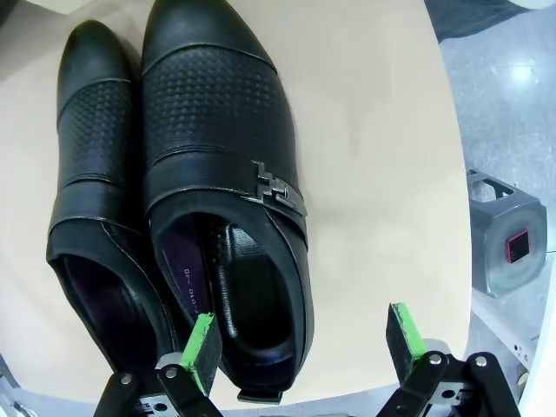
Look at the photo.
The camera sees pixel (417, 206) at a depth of 7.6 inches.
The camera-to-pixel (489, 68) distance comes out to 34.4 inches.
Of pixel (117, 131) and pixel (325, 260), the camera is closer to pixel (117, 131).
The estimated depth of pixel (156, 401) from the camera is 3.1 inches.
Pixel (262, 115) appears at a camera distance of 6.9 inches.
